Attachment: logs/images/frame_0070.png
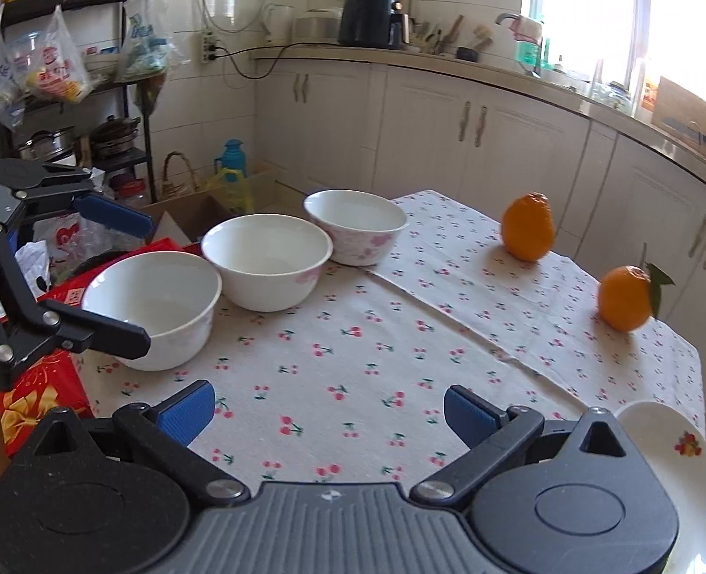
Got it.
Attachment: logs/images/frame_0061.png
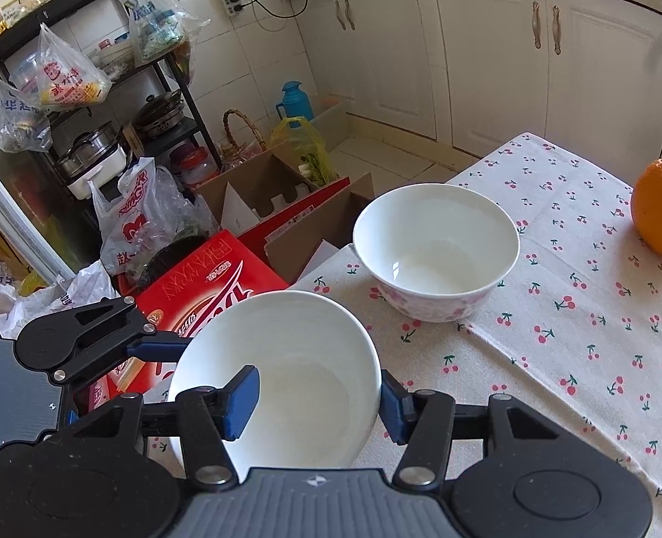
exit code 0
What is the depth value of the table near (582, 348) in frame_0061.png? About 19.5 centimetres.
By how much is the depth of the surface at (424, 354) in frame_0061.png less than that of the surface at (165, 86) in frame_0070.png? 111.1 centimetres.
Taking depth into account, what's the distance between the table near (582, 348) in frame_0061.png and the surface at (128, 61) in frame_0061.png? About 132.0 centimetres.
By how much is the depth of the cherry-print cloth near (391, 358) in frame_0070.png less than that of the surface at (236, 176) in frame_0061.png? 66.5 centimetres.
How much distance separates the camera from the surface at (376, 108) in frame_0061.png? About 146.2 centimetres.
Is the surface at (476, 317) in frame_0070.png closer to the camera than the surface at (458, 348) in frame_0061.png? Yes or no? No.
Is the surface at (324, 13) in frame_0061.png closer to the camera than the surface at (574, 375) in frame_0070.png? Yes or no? No.
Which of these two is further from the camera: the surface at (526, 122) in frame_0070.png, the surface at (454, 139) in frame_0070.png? The surface at (454, 139) in frame_0070.png.
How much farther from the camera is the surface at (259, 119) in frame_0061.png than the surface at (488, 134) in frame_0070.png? 57.9 centimetres.
